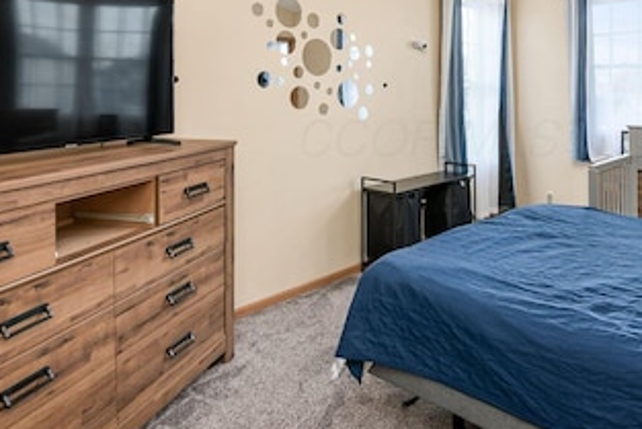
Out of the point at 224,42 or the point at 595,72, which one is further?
the point at 595,72

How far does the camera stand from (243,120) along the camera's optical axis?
3.10 m

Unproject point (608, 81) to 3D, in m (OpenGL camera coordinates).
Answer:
(2.52, 1.16, -4.12)

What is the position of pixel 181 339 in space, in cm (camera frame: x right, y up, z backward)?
(-52, -48, -240)

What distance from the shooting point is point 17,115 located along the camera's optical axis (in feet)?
6.18

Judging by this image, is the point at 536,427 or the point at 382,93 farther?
the point at 382,93

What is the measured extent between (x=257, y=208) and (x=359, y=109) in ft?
3.46

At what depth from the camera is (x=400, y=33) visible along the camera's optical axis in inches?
154

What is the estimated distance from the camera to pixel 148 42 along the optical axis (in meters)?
2.31

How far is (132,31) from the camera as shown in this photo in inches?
87.7

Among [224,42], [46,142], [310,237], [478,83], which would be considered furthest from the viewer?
[478,83]

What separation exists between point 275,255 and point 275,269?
0.09 metres

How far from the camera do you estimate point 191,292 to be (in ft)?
7.95

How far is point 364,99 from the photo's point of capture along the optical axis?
12.3 ft

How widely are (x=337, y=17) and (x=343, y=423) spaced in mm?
2462

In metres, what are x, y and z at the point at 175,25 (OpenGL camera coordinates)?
(-0.69, 0.96, -2.72)

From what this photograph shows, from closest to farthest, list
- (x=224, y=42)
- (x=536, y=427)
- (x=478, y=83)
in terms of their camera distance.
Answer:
(x=536, y=427), (x=224, y=42), (x=478, y=83)

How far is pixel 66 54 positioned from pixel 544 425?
6.43 feet

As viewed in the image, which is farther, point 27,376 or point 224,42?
point 224,42

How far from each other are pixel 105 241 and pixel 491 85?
369 centimetres

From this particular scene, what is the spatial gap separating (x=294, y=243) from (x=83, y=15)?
6.05ft

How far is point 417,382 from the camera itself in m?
1.88

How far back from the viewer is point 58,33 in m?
1.95
